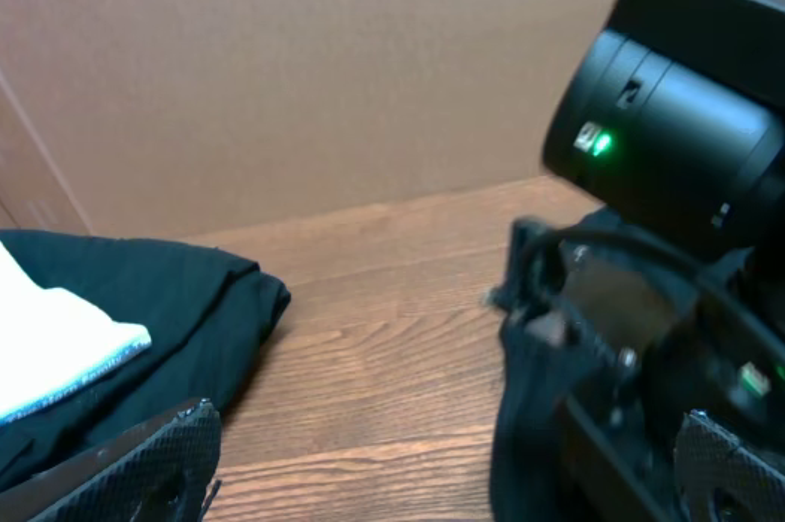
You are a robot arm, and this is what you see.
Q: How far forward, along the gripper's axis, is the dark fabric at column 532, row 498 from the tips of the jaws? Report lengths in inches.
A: roughly 3.8 inches
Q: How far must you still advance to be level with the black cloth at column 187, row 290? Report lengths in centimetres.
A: roughly 23.0 centimetres
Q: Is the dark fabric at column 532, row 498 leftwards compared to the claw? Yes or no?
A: no
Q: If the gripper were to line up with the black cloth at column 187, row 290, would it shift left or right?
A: left
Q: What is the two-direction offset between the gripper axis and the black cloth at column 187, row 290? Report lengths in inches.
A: 7.5 inches left, then 4.1 inches down
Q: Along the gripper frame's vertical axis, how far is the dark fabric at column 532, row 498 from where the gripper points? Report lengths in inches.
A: 5.8 inches down
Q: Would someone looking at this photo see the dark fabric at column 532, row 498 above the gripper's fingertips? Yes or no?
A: no
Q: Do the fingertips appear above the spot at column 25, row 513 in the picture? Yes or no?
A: yes
